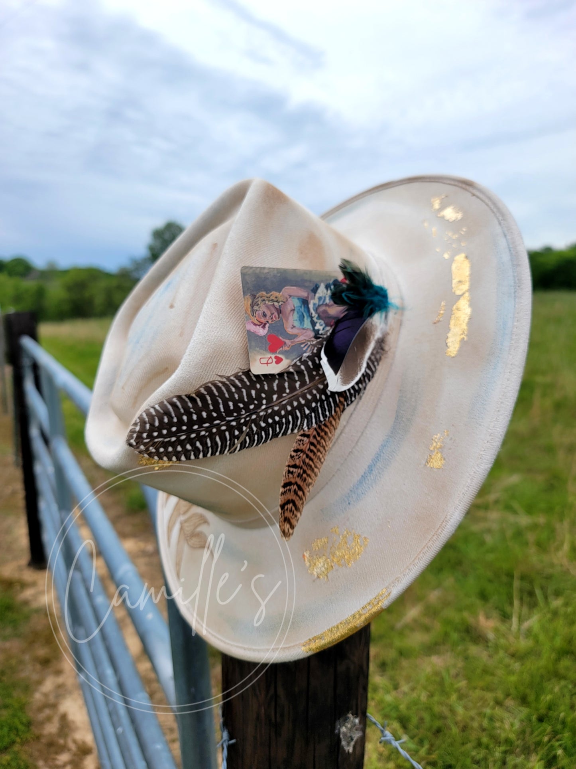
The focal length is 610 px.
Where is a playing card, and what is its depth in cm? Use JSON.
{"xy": [286, 314], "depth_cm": 39.2}
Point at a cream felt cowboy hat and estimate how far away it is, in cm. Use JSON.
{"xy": [374, 437], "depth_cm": 44.0}
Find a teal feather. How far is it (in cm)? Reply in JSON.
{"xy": [360, 291], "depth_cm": 41.9}
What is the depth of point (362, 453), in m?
0.44
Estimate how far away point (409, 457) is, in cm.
41.8
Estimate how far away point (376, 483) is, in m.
0.43
